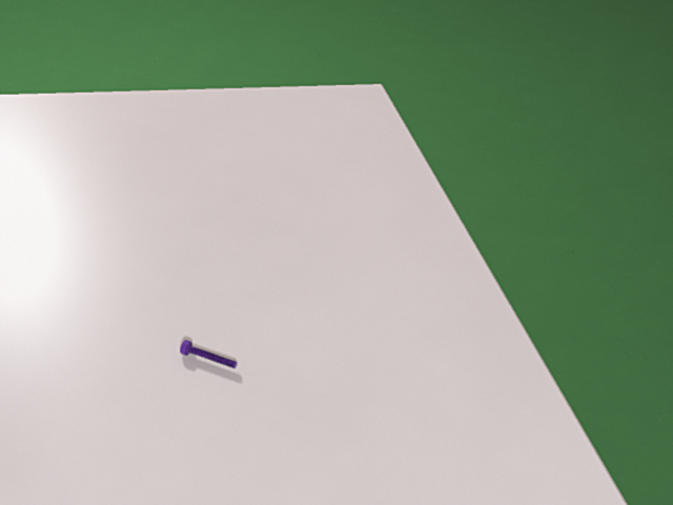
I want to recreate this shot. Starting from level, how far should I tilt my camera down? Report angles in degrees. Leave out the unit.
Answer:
37
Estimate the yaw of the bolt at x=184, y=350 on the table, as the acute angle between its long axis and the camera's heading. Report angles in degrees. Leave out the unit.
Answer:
72
